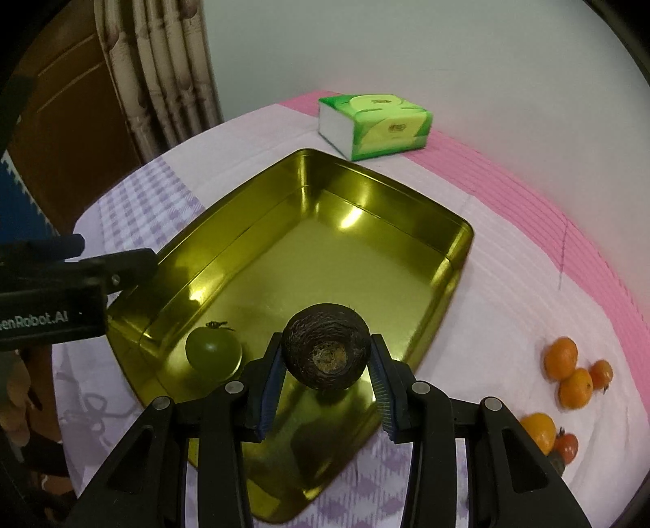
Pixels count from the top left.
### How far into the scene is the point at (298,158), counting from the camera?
21.8 cm.

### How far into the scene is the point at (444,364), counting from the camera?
15.9 cm.

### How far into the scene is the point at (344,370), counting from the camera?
10.2 cm.

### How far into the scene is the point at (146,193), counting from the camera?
26.5 cm.

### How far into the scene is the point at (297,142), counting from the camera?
31.2 cm.

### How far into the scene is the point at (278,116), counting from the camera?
37.3 cm.

